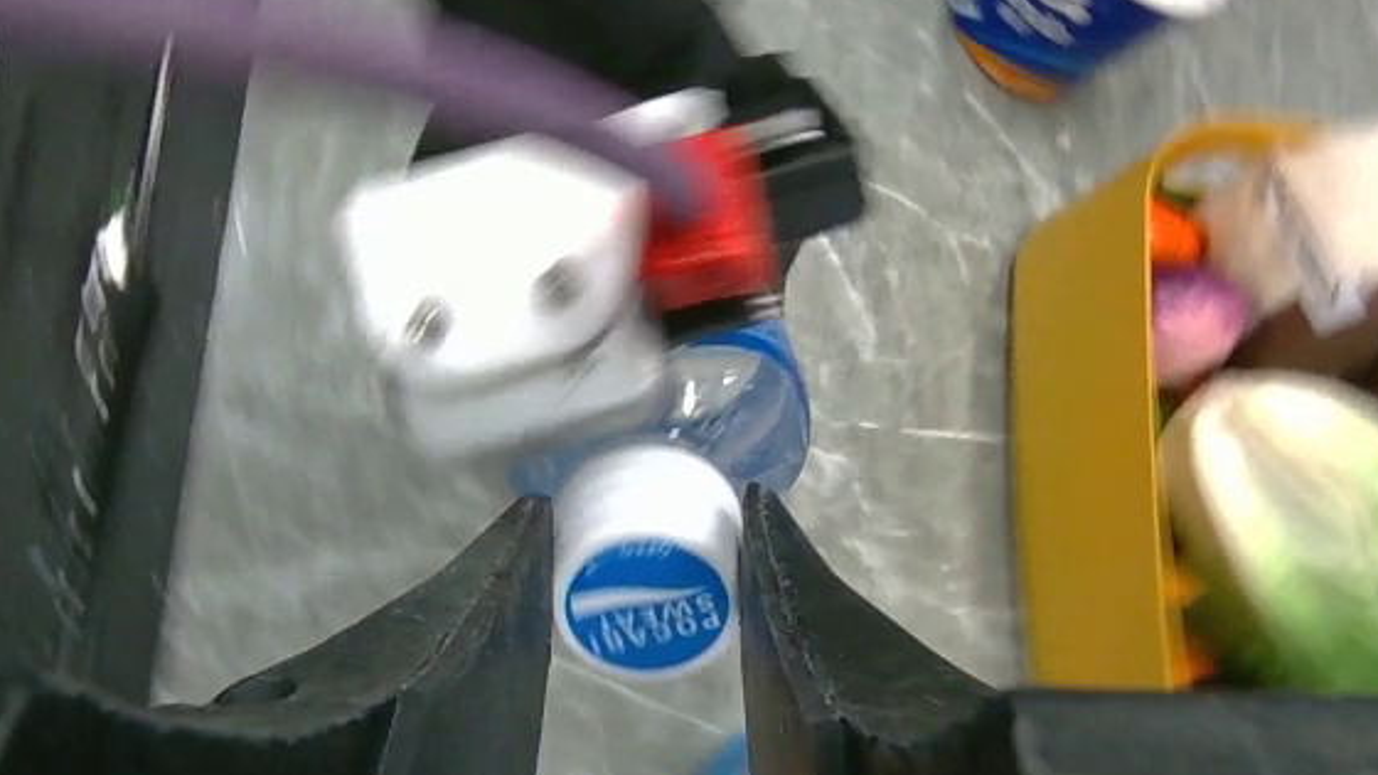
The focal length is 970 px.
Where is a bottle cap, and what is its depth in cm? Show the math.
Position in the image: (648, 520)
Edges: (648, 446), (648, 677)
Size in the image = 677 − 446 = 231 px
Physical size ≈ 3.5 cm
Depth = focal length × physical size / size in the image = 970 × 3.5 / 231 = 14.7 cm
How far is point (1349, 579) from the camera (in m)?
0.39
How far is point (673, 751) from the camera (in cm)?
44.2
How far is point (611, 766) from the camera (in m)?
0.43
